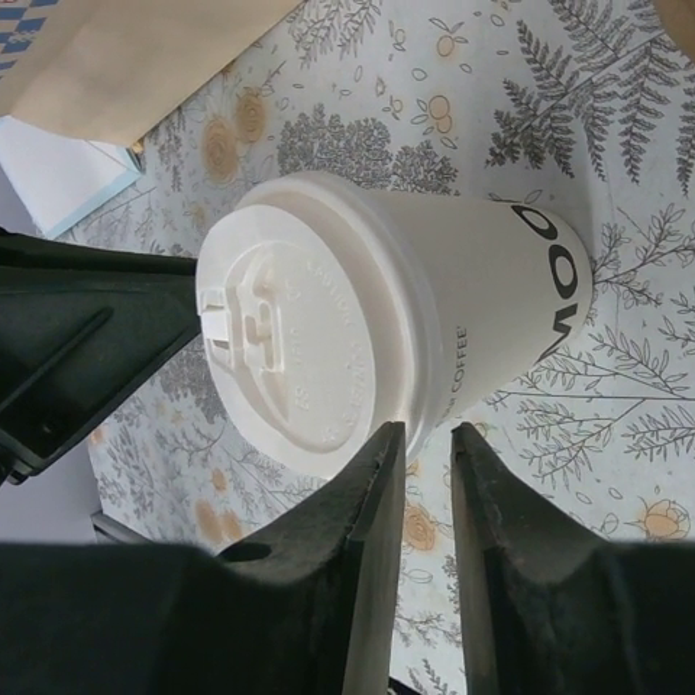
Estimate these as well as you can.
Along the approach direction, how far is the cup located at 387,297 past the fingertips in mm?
25
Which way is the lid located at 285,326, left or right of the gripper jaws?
left
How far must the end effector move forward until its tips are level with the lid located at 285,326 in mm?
34
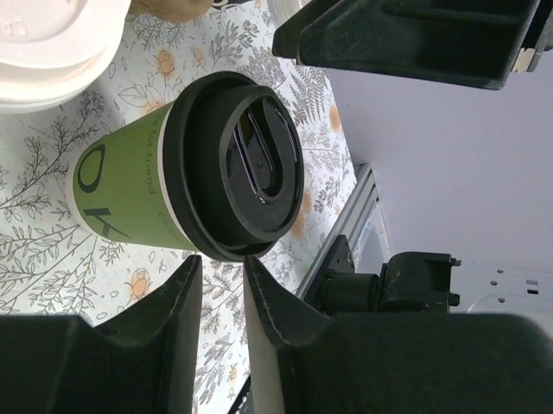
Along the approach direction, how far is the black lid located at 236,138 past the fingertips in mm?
46
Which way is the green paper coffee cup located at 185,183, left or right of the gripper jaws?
left
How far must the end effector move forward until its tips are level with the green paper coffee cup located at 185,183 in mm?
24
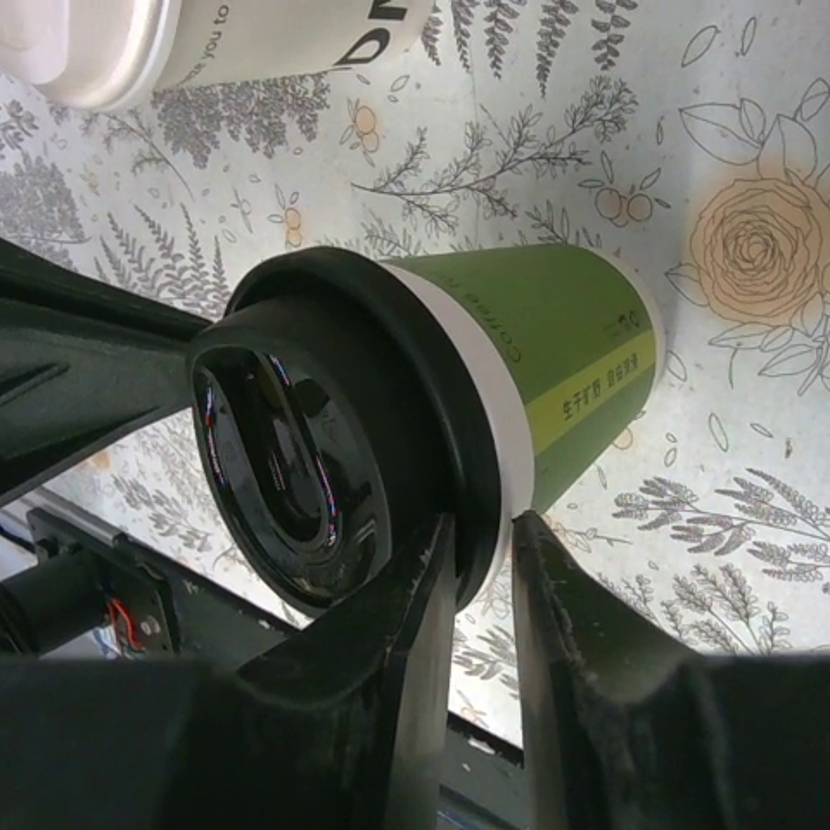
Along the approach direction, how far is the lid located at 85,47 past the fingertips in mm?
91
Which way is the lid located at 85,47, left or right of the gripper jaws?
left
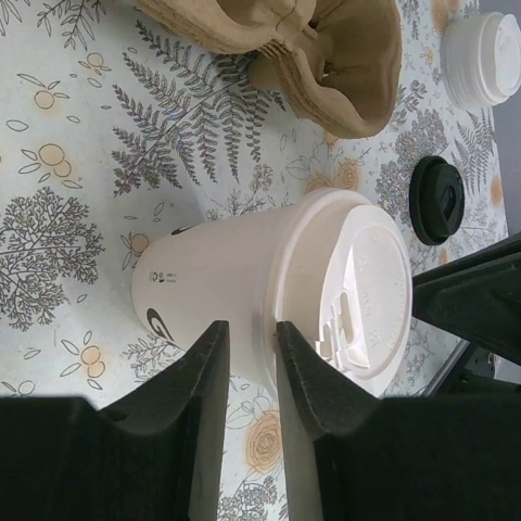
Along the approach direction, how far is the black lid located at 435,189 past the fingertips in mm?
253
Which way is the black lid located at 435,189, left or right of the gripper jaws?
right
